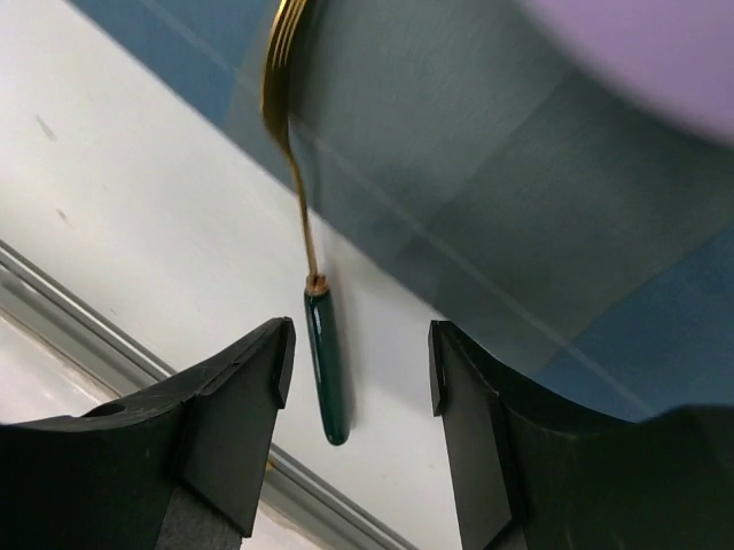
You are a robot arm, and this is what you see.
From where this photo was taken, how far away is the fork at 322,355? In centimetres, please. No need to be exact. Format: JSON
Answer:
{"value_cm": 18}
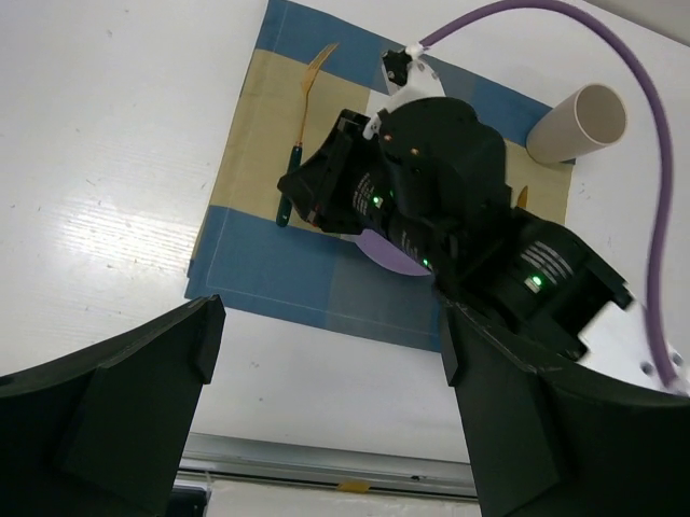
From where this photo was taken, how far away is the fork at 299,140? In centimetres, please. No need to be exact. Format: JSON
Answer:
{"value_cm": 51}
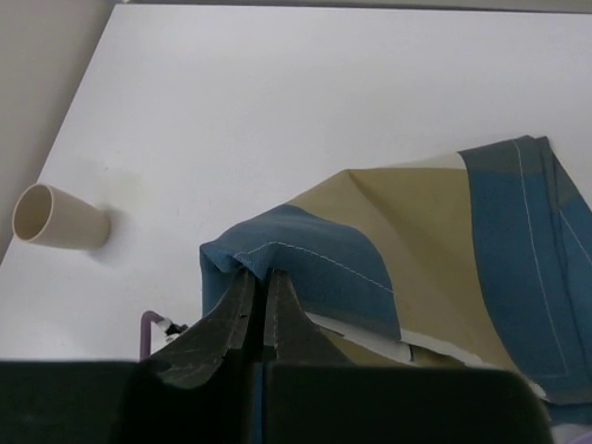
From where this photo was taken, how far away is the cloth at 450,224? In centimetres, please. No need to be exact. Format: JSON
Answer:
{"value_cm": 41}
